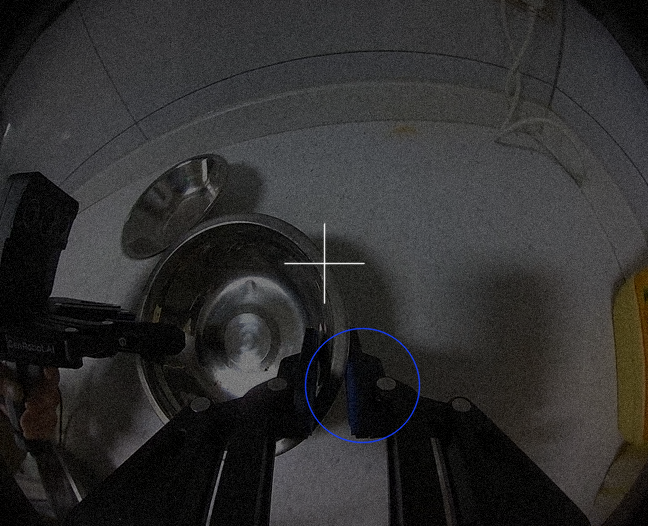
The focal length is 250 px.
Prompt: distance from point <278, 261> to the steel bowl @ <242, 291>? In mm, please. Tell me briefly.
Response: About 32 mm, straight-line.

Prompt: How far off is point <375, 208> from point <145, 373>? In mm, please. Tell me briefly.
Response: Close to 188 mm.

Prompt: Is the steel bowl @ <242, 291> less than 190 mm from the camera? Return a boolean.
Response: true

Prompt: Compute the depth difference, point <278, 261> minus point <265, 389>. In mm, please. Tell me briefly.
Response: 66 mm behind.

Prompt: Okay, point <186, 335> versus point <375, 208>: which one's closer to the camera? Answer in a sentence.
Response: Point <186, 335> is nearer the lens.

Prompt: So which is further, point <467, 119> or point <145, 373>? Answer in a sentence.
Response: It would be point <467, 119>.

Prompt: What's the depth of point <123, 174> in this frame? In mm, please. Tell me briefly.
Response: 293 mm or so.

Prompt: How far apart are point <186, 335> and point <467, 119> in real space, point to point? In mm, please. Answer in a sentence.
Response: It comes to 350 mm.

